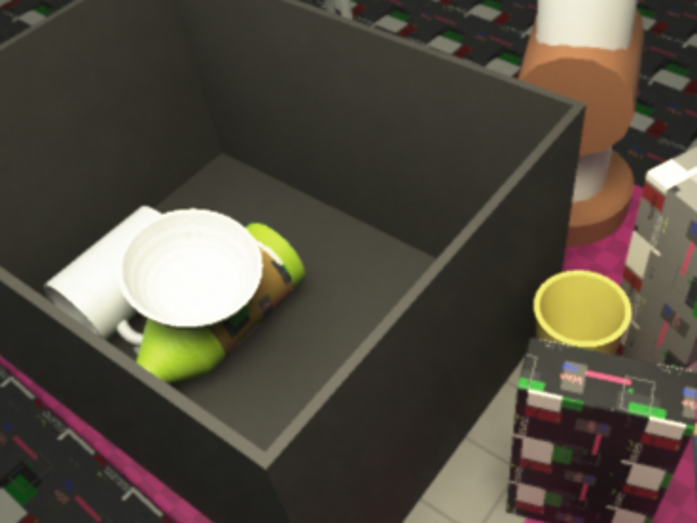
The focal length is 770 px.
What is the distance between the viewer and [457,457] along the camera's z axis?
56.7 centimetres

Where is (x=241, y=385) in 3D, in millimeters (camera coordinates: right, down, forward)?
(-87, 101, 631)

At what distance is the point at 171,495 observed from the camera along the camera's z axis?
57.8 centimetres

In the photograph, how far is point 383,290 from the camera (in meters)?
0.678

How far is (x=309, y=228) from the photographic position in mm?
739

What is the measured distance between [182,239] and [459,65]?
0.840 ft

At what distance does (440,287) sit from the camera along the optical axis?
0.412m

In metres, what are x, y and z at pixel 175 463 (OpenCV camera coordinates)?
(-0.108, 0.126, 0.486)

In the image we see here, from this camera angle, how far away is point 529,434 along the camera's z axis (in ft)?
1.450

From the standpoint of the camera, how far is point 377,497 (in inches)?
18.69

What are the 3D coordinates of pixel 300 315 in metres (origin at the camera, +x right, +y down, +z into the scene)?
(-0.042, 0.047, 0.671)

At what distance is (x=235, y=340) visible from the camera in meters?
0.624

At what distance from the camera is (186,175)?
0.800m
